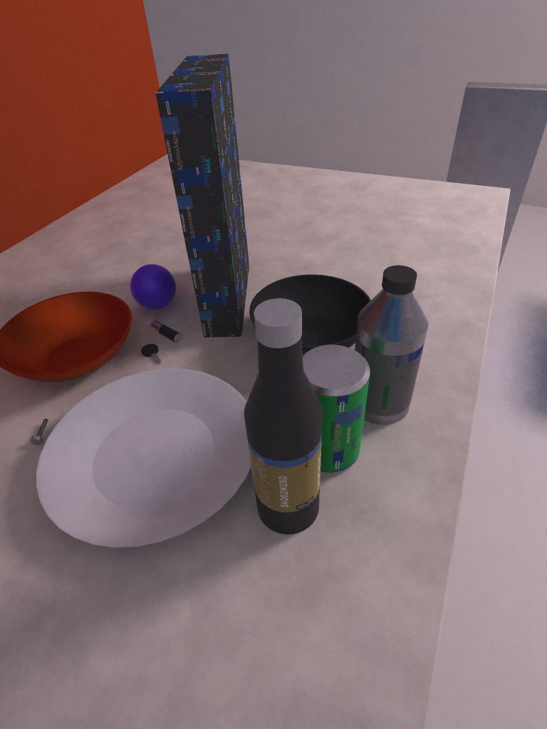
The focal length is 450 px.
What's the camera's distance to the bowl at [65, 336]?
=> 0.647m
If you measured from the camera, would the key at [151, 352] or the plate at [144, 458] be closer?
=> the plate
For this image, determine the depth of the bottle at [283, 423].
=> 0.320m
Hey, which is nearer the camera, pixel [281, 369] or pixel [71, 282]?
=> pixel [281, 369]
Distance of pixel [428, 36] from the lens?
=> 2.502m
